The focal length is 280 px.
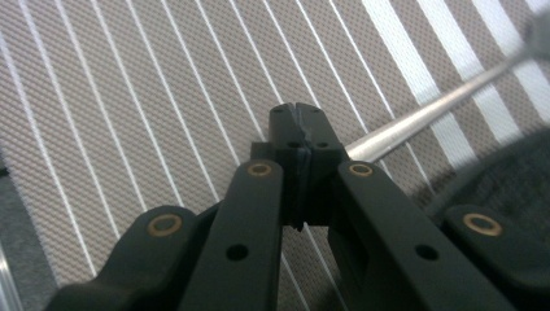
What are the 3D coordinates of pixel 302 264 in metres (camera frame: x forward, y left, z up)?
(0.105, -0.011, -0.041)

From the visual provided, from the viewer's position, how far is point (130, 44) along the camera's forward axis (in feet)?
0.361

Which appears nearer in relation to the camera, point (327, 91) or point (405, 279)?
point (405, 279)

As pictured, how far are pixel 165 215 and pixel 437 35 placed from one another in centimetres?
12.6

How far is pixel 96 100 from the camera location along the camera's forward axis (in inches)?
4.21

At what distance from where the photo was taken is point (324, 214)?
8.8cm

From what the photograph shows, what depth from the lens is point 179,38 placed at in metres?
0.112

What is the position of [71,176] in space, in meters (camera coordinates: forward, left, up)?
(0.104, 0.075, -0.008)

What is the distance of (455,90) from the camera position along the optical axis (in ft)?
0.379

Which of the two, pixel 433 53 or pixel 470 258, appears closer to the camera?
pixel 470 258

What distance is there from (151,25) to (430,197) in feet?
0.426

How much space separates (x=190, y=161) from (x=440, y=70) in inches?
4.27

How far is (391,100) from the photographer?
0.113 metres

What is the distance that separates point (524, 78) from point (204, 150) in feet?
0.447

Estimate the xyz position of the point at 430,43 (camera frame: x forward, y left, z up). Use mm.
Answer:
(118, -66, 47)

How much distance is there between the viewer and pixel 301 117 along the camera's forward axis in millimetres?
97

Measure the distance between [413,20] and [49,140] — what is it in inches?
6.03

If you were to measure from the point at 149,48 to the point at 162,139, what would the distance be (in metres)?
0.037

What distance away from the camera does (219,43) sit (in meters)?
0.112

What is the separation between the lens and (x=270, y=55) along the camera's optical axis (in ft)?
0.371
